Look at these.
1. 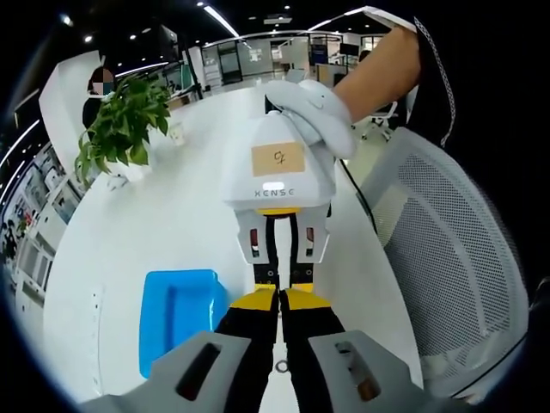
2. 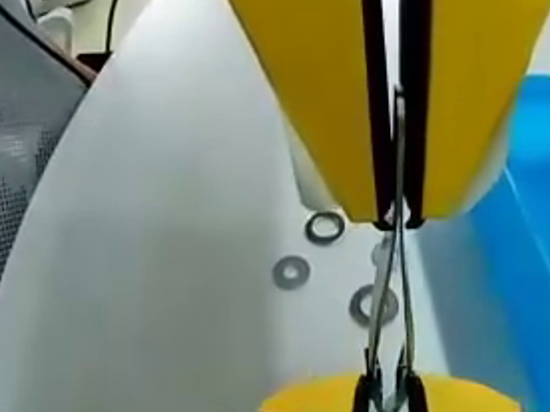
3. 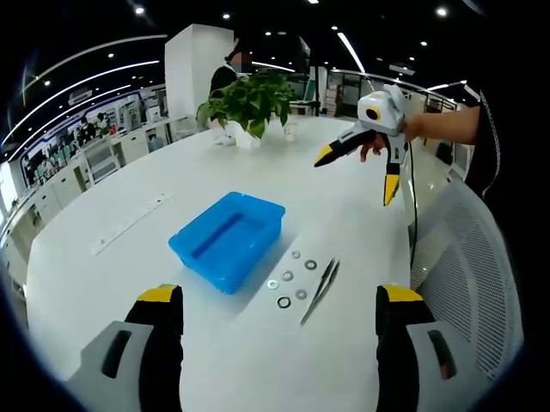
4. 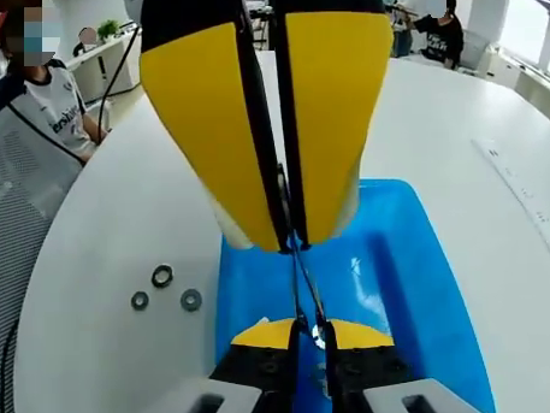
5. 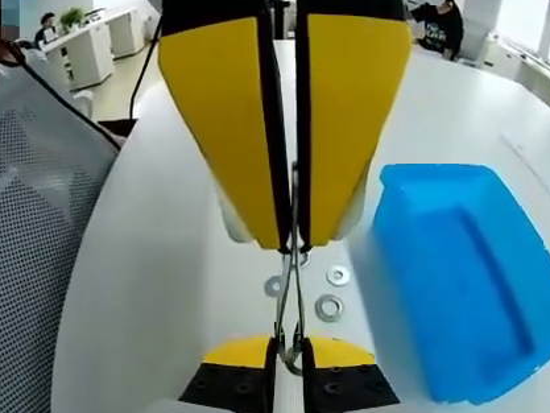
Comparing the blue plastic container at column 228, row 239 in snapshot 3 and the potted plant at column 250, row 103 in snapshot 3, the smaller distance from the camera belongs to the blue plastic container.
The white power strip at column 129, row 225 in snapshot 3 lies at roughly 0.33 meters from the camera.
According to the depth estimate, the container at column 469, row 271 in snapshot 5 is 0.18 meters from the camera.
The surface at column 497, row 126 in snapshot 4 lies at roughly 0.33 meters from the camera.
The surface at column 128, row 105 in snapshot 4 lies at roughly 2.35 meters from the camera.
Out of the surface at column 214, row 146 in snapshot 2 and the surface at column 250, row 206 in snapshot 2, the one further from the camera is the surface at column 214, row 146 in snapshot 2.
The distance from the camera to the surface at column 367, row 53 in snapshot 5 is 0.04 meters.
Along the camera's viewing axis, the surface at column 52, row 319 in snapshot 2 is 0.18 meters out.
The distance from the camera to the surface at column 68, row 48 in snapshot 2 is 0.95 meters.
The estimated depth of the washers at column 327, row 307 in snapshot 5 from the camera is 0.17 meters.
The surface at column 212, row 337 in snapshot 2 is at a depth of 0.16 meters.
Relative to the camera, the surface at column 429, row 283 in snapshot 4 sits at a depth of 0.12 meters.
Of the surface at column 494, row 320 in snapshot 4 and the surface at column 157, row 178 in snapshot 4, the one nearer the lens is the surface at column 494, row 320 in snapshot 4.
